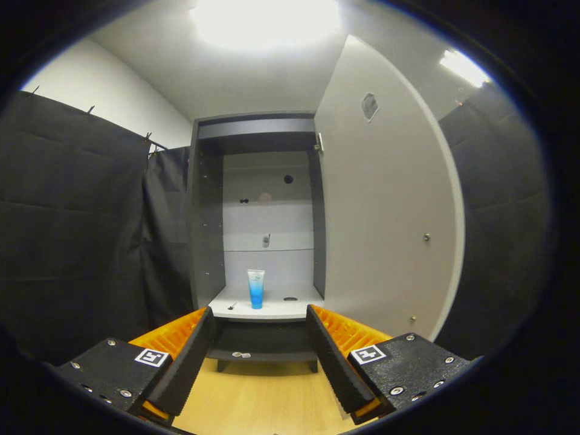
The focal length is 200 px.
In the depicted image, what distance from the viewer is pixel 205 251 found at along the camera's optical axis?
1.709 feet

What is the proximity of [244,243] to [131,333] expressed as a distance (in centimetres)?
84.4

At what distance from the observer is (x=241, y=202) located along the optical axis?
711 millimetres

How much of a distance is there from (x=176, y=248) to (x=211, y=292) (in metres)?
0.475

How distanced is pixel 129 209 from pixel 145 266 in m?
0.366

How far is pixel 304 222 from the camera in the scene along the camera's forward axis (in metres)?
0.722

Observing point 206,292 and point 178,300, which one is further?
point 178,300

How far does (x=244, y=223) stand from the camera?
0.704 meters

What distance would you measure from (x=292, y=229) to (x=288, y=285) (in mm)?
241

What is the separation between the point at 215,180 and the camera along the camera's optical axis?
2.086 feet

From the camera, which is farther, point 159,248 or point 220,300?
point 159,248

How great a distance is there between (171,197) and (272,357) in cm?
95.5

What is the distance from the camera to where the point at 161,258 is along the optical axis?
0.828 m

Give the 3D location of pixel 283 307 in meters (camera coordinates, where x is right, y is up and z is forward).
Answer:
(-0.012, -0.291, 0.494)

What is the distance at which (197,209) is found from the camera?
48.9cm

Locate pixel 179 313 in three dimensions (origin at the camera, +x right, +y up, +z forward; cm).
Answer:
(-57.2, -59.9, 79.9)

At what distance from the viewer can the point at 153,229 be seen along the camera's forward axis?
32.93 inches

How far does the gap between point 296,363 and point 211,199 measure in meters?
0.648

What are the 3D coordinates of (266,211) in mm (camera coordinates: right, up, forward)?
(-87, 27, 715)

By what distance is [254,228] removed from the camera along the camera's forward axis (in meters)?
0.705

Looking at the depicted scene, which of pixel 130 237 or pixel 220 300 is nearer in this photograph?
pixel 220 300
